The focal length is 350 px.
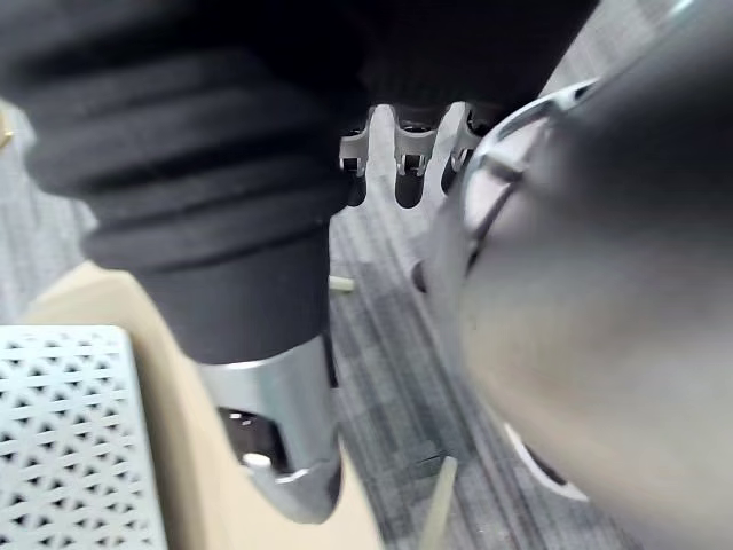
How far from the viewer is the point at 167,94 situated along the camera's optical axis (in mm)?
44

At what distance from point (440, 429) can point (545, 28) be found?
1.930ft

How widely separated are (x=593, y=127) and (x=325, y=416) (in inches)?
3.02

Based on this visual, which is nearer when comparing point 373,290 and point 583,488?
point 583,488

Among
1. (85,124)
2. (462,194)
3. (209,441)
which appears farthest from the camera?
(209,441)

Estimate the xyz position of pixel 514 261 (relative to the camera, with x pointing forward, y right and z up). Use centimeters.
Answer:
(7.6, 3.4, 0.5)

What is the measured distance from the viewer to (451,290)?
3.64 inches

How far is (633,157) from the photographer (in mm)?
58

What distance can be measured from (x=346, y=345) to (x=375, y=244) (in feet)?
0.613

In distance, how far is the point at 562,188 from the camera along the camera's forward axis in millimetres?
68

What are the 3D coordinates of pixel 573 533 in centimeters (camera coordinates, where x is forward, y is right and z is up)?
(51.2, 32.1, -36.5)

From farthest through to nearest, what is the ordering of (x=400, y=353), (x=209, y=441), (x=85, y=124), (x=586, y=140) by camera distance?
(x=400, y=353) > (x=209, y=441) > (x=586, y=140) > (x=85, y=124)

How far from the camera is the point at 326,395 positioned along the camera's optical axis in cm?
7.2

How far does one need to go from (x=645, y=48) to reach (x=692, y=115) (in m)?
0.025

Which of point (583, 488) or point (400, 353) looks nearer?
point (583, 488)

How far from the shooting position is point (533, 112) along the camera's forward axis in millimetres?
87

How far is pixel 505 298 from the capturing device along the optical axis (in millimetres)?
76

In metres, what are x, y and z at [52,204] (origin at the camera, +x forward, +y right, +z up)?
(0.835, -0.730, 0.198)

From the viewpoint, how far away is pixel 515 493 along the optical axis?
0.536 metres

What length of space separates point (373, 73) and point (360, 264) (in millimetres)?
561

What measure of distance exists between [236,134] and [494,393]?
0.076 metres

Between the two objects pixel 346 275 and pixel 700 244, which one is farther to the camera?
pixel 346 275

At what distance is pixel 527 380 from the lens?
0.240 ft
